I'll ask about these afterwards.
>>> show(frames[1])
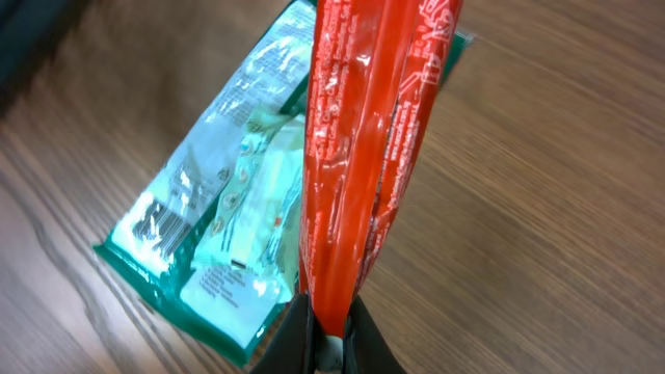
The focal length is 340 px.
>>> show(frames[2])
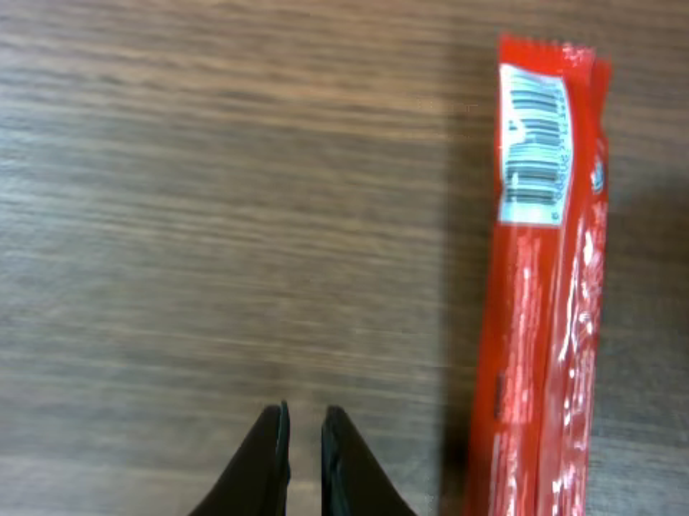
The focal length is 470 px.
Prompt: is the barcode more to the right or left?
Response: Right

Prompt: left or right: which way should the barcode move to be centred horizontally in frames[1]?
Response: Right

